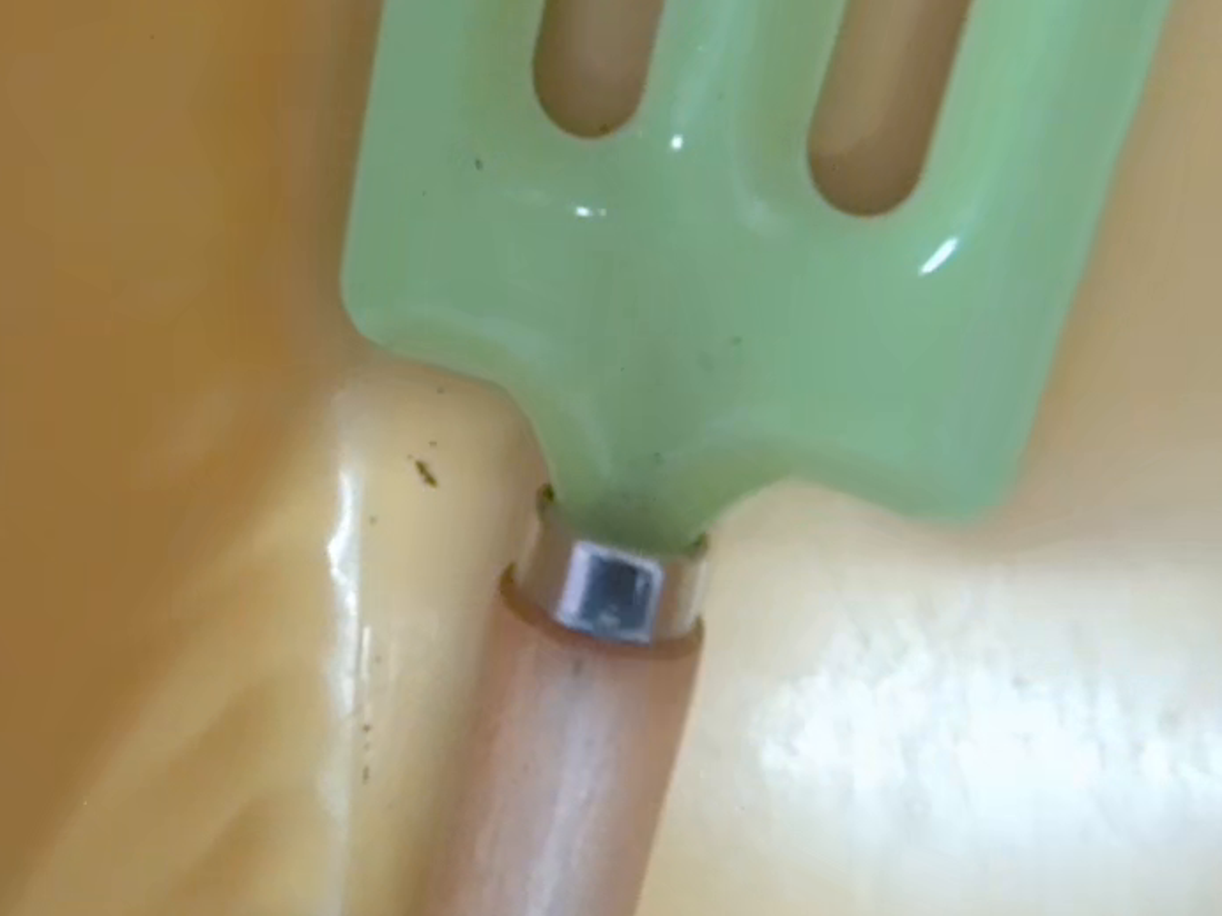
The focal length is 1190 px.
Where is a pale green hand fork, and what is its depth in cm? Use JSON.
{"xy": [731, 338], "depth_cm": 12.1}
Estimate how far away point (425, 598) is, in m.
0.14
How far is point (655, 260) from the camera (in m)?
0.12
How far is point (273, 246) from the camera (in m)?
0.13
